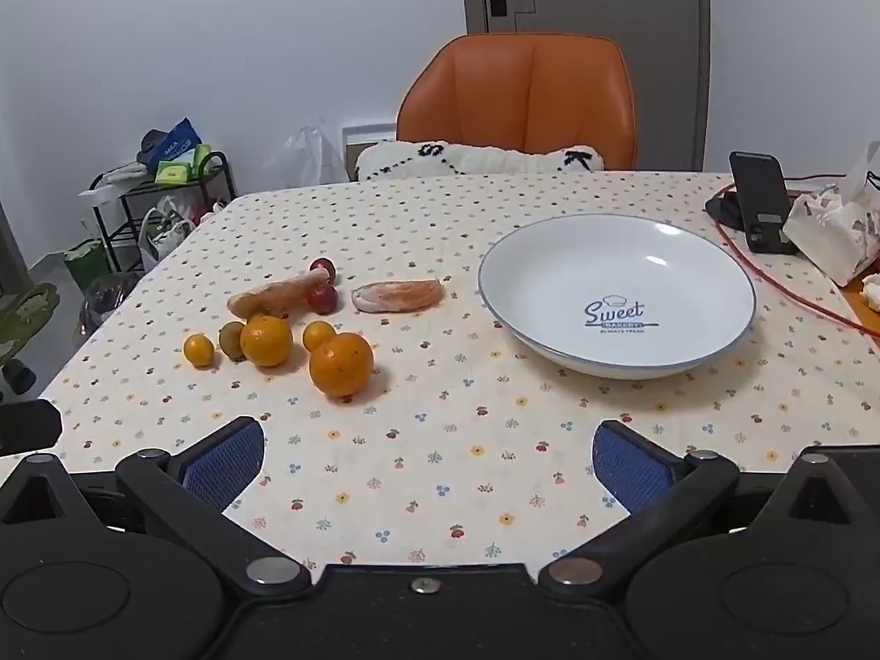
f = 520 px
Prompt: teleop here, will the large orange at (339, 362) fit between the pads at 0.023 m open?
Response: no

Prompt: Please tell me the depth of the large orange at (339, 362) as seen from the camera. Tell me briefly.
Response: I'd estimate 0.317 m.

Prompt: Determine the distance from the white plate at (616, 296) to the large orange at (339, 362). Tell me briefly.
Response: Around 0.219 m.

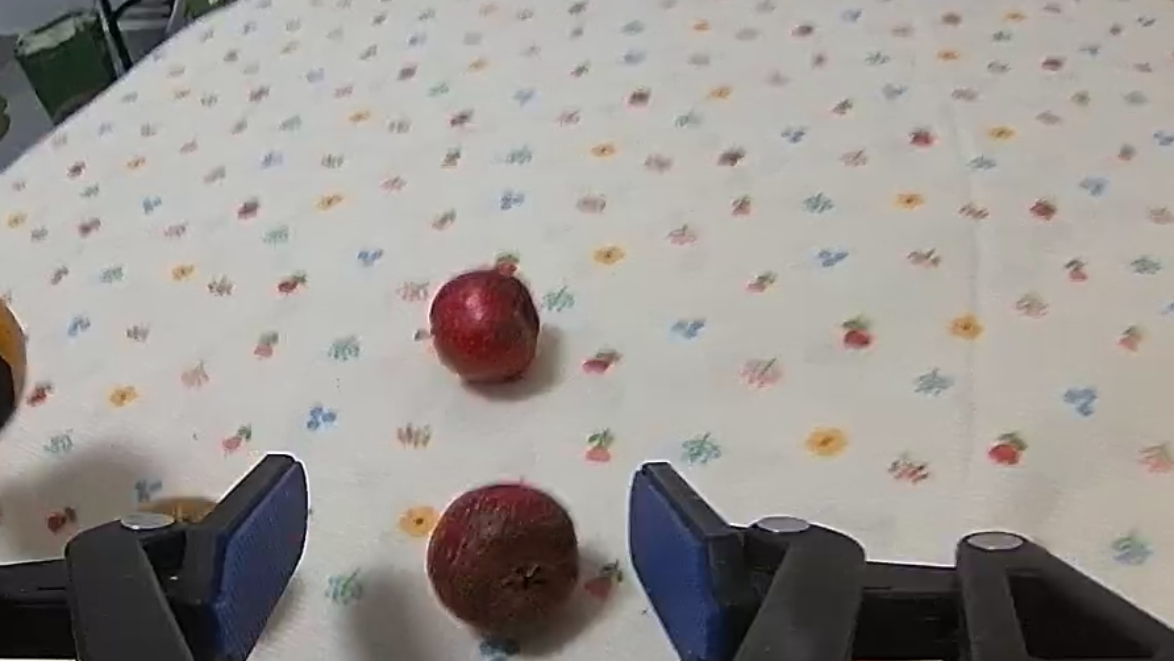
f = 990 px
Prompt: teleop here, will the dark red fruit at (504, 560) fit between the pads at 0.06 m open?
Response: yes

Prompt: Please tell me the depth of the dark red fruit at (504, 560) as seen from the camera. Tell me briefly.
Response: I'd estimate 0.151 m.

